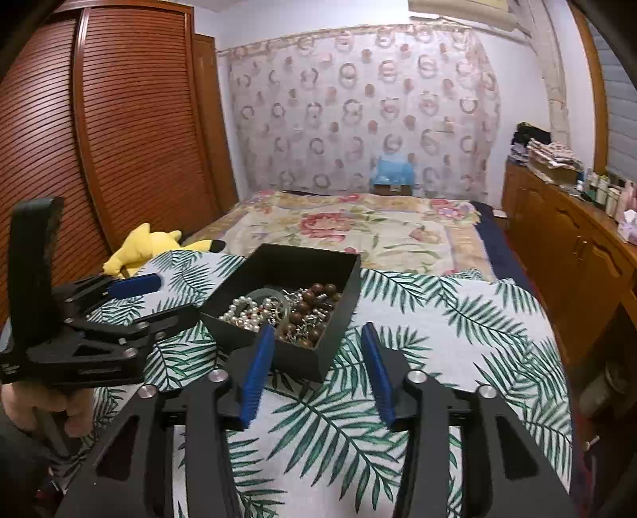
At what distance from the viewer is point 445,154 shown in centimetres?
160.8

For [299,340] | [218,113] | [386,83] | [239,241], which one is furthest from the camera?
[218,113]

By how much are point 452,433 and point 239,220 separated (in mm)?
1232

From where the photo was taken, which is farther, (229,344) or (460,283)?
(460,283)

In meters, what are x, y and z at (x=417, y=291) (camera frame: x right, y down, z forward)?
(0.123, 0.027, 0.284)

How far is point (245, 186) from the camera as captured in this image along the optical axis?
233.0cm

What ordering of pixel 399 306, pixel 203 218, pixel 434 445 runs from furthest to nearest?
pixel 203 218 > pixel 399 306 > pixel 434 445

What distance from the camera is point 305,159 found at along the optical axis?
2.001m

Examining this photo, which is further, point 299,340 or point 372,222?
point 372,222

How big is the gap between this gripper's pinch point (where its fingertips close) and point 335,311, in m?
0.071

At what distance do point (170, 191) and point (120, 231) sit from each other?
0.350 metres

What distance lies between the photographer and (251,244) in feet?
3.381

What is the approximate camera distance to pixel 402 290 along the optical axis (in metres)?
0.288

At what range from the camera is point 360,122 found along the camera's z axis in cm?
170.3

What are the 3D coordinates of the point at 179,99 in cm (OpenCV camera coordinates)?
(-72.2, -88.7, 90.4)

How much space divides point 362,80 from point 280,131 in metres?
0.838

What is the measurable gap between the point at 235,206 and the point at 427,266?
45.48 inches

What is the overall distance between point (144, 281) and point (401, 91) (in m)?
2.041

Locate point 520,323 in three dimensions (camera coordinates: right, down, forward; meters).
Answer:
(0.237, 0.064, 0.209)

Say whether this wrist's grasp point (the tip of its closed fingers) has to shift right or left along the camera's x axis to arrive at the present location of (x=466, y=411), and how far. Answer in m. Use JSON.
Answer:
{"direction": "right", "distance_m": 0.046}

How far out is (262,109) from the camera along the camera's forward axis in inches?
71.38

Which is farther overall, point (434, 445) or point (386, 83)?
point (386, 83)

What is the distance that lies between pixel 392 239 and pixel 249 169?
1781 millimetres

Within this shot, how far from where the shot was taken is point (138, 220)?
86.1 centimetres

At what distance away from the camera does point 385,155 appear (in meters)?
1.812

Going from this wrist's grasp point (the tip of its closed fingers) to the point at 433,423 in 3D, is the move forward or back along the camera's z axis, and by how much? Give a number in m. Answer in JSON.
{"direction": "back", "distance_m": 0.077}

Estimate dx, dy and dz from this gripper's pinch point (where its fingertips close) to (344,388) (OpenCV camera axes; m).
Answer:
(0.022, 0.069, 0.068)
